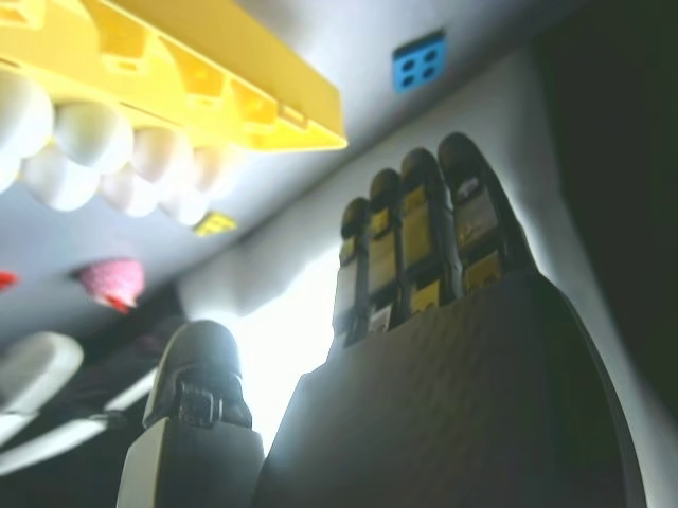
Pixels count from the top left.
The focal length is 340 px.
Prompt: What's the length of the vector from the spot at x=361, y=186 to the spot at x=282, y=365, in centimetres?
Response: Close to 28 centimetres.

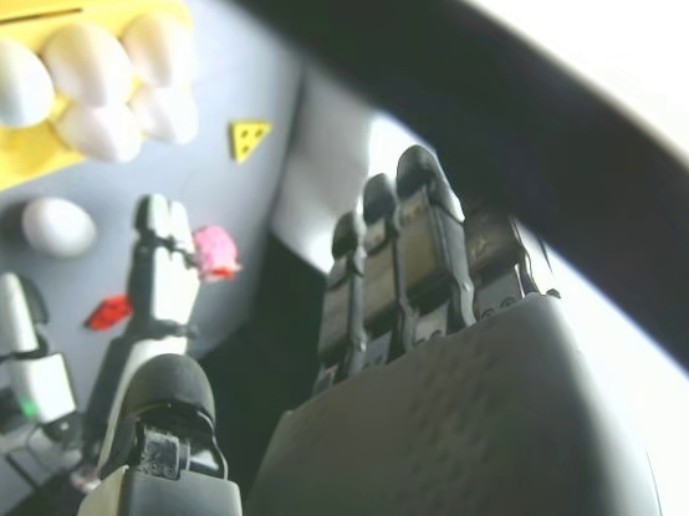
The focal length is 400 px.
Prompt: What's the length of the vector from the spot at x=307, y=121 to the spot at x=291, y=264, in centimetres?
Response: Close to 31 centimetres.

